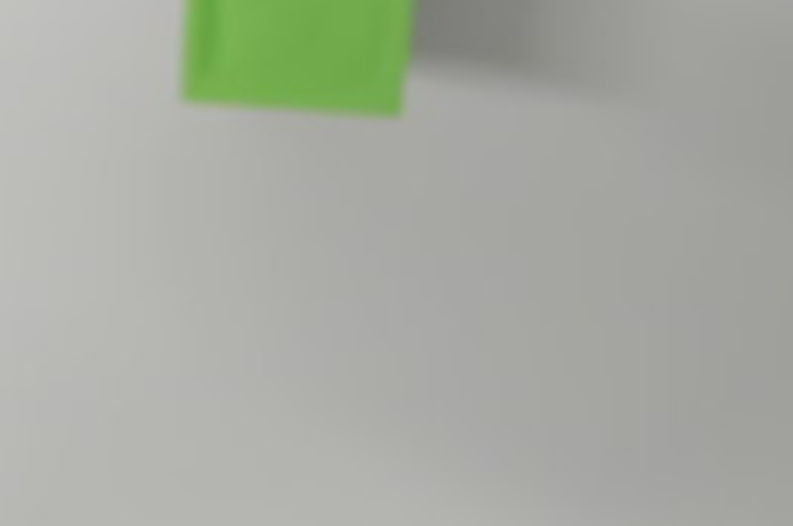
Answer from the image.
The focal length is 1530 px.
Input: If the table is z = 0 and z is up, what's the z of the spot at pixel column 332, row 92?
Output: About 96 mm
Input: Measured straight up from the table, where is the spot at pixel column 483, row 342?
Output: About 0 mm
